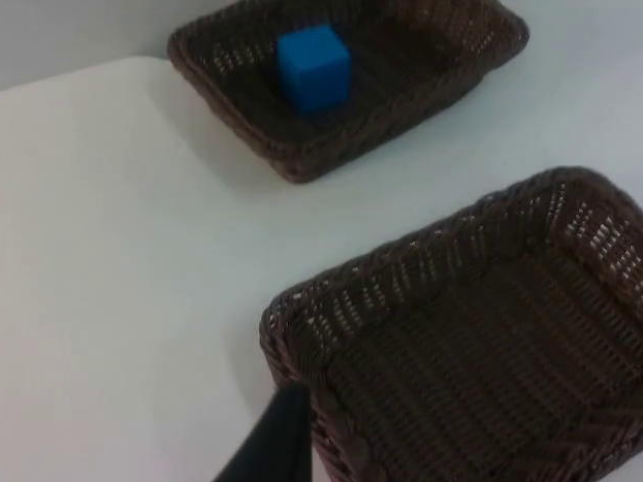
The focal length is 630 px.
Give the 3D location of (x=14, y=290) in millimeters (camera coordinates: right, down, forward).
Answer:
(-232, 38, 483)

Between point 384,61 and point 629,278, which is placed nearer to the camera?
point 629,278

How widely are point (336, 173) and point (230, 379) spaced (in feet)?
0.69

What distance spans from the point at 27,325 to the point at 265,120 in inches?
10.35

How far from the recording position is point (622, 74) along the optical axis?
2.163 feet

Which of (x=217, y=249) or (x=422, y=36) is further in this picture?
(x=422, y=36)

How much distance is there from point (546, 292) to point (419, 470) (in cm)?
17.5

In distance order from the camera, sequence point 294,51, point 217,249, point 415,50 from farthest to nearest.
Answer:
point 415,50, point 294,51, point 217,249

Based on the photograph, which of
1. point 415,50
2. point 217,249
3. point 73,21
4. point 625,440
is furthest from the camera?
point 415,50

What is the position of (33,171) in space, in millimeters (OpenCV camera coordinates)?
(-249, -60, 553)

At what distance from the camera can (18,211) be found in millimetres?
528

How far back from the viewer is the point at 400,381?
43.7cm

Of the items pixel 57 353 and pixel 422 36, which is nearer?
pixel 57 353

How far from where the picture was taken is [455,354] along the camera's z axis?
1.482 feet

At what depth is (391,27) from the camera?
66.7 cm

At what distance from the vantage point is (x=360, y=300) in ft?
1.46

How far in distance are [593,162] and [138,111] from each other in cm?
42.4

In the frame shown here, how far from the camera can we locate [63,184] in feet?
1.79

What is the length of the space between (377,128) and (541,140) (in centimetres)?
17.8

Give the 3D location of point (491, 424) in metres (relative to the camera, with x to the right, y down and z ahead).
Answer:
(0.113, 0.122, 0.422)

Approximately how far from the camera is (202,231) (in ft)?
1.71

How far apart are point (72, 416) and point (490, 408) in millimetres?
282

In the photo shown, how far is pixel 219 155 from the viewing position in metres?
0.57
